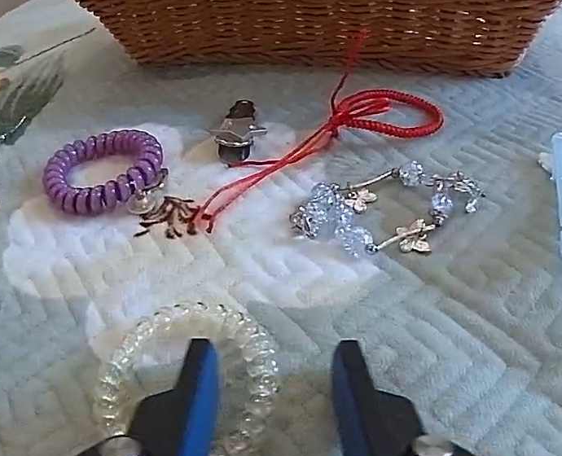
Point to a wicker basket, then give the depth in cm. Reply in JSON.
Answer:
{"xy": [317, 11], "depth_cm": 23.8}

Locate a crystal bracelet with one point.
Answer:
(386, 207)

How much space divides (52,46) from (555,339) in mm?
402

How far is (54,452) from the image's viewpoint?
113mm

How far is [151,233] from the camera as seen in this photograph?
0.573ft

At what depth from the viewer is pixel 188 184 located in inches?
7.75

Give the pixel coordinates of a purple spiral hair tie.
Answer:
(105, 172)

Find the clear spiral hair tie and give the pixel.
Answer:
[258, 364]

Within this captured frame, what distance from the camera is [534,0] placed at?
20.5cm

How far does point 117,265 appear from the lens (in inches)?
6.47

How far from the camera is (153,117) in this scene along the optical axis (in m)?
0.244

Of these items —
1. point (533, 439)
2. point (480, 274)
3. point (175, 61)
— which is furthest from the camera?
point (175, 61)

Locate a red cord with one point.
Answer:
(391, 128)

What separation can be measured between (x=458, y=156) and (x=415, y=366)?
0.357 feet

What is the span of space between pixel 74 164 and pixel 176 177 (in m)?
0.051

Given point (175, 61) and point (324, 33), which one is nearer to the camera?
point (324, 33)

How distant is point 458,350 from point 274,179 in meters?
0.100

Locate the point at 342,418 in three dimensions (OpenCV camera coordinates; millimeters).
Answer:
(14, 43, 106)

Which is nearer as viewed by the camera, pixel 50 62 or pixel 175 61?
pixel 175 61

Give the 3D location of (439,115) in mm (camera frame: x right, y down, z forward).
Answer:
(73, -52, 219)

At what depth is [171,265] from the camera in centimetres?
16.3

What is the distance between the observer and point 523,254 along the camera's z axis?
0.508 feet
